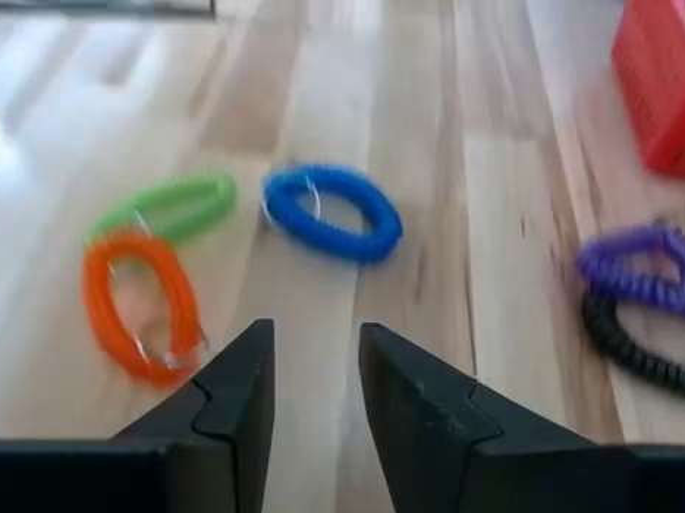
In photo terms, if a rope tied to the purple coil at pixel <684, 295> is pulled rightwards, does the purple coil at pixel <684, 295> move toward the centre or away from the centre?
away from the centre
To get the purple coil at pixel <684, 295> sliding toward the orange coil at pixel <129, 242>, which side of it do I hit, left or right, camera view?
right
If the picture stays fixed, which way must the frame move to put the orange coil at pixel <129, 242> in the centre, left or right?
left
